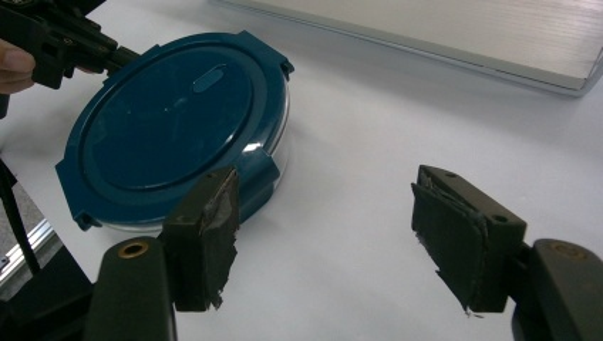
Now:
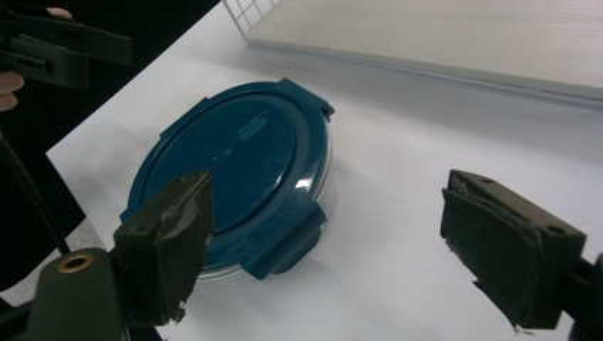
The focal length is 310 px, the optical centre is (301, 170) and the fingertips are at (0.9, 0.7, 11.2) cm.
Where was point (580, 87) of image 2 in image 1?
[531, 69]
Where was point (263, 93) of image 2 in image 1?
[221, 44]
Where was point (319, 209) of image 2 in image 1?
[273, 165]
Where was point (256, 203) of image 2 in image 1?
[207, 157]
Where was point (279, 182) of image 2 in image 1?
[233, 137]
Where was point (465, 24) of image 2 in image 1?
out of view
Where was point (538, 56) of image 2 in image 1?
[497, 36]
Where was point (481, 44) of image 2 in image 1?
[445, 20]
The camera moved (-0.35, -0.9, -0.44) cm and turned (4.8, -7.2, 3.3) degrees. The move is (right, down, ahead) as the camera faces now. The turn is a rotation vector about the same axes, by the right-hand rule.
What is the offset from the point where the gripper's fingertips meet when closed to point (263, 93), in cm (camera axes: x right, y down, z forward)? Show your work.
Match in image 1: (221, 44)
Lens distortion: small
Corrected for the turn = (221, 44) rotated by (-4.8, 7.2, -3.3) degrees = (257, 79)
Shift in y = 79 − 93 = -14 px
Pixels from centre = 79 − 170 = -91 px
Depth = (focal length × move down − pixels from centre × move ahead) / shift = (310 × (-0.9) − (-91) × (-0.44)) / (-14) = (-279 − 40.04) / (-14) = -319.04 / (-14) = 22.8 cm
Right of the camera = (x − centre x) × depth / focal length = (263 − 301) × 22.8 / 310 = -2.8 cm
Down from the camera = (y − centre y) × depth / focal length = (93 − 170) × 22.8 / 310 = -5.7 cm
From the fingertips = (right, down, depth) − fingertips = (-2.8, -5.7, 22.8) − (0.9, 0.7, 11.2) = (-3.7, -6.4, 11.6) cm
Between the fingers? no
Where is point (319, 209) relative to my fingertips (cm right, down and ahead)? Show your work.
Match in image 1: (273, 165)
Lens distortion: small
Corrected for the turn = (273, 165) rotated by (-4.8, 7.2, -3.3) degrees = (313, 191)
Shift in y = 191 − 209 = -18 px
Pixels from centre = 191 − 170 = 21 px
Depth = (focal length × move down − pixels from centre × move ahead) / shift = (310 × (-0.9) − 21 × (-0.44)) / (-18) = (-279 − (-9.24)) / (-18) = -269.76 / (-18) = 15.0 cm
Right of the camera = (x − centre x) × depth / focal length = (319 − 301) × 15.0 / 310 = 0.9 cm
Down from the camera = (y − centre y) × depth / focal length = (209 − 170) × 15.0 / 310 = 1.9 cm
From the fingertips = (right, down, depth) − fingertips = (0.9, 1.9, 15.0) − (0.9, 0.7, 11.2) = (0.0, 1.2, 3.8) cm
Between the fingers? no
